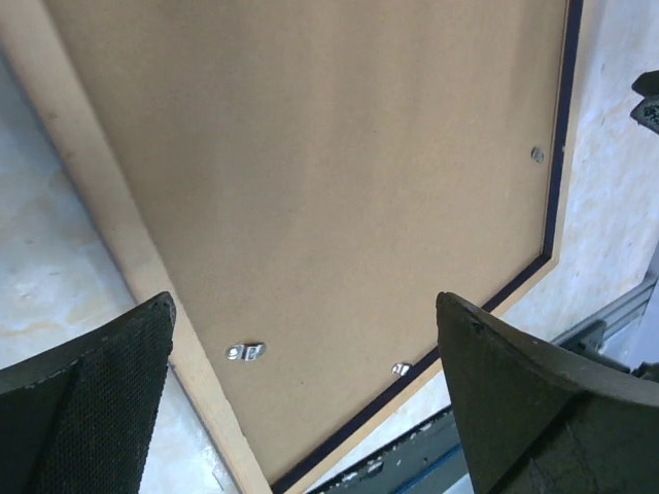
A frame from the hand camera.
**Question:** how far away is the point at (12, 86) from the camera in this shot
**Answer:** 13.2 cm or so.

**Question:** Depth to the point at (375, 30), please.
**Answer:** Depth: 20.3 cm.

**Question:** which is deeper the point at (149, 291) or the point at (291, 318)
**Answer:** The point at (291, 318) is further.

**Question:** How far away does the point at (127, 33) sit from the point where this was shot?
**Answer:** Maybe 14.1 cm.

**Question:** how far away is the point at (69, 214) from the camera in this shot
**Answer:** It's about 15.5 cm away.

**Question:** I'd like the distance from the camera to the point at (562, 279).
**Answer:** The depth is 49.9 cm.

